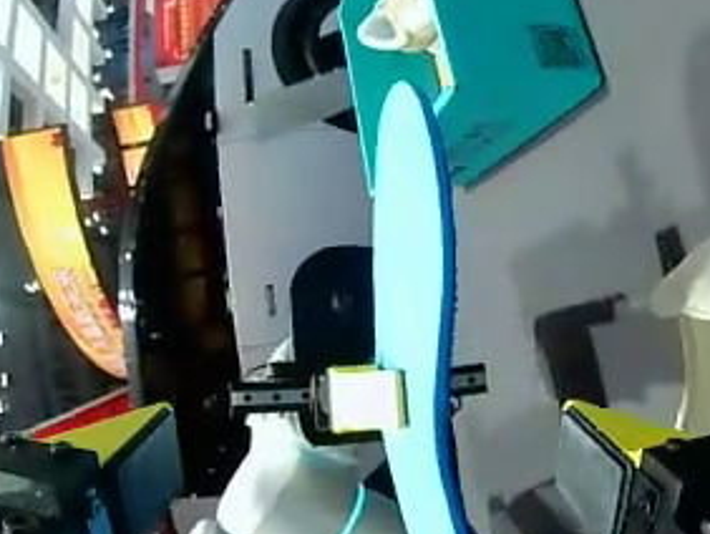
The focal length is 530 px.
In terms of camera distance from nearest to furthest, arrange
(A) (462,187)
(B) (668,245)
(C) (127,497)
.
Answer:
(C) (127,497) < (B) (668,245) < (A) (462,187)

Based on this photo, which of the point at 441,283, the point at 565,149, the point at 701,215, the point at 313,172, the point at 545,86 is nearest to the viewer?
the point at 441,283

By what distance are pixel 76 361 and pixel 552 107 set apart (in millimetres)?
6660

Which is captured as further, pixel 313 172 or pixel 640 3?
pixel 313 172

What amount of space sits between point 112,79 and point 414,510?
23.075ft

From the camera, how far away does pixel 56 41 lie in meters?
5.775

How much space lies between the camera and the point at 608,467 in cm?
9.1

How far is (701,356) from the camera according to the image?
0.777 feet

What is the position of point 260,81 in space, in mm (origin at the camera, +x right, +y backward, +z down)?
(-517, -2740, -995)

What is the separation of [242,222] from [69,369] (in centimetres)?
459.5

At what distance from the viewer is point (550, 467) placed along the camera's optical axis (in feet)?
1.974

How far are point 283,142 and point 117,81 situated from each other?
14.836ft

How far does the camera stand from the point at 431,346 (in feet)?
0.541

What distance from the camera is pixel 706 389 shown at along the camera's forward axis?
9.33 inches

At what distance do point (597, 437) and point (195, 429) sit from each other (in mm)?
2849

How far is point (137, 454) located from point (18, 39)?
23.727ft

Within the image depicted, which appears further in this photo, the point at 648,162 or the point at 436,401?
the point at 648,162

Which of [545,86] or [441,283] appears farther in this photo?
[545,86]

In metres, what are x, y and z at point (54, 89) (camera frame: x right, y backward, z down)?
(-3.922, -5.856, -2.213)

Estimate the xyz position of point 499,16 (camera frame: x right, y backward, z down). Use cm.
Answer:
(11.5, -38.2, -19.9)

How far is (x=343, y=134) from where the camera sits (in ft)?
9.162

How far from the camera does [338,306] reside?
0.298 meters

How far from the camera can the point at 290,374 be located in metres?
0.280
